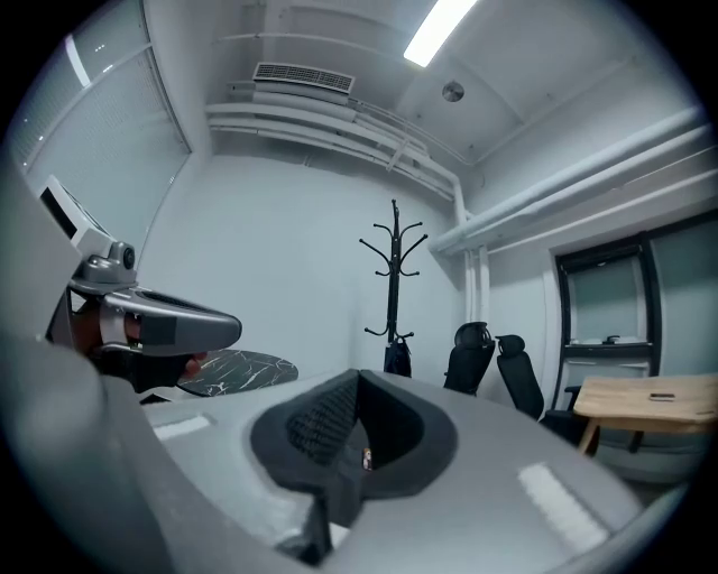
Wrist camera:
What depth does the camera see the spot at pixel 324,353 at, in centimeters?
Maybe 140.2 cm.
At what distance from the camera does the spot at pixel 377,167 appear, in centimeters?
I'd say 186.3 cm.
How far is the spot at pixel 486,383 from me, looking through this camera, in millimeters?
Its depth is about 1400 mm.
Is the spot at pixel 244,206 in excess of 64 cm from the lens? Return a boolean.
true
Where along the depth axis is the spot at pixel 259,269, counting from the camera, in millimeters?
1308 mm, roughly.
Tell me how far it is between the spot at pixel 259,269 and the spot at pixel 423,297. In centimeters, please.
Close to 165.8 cm.
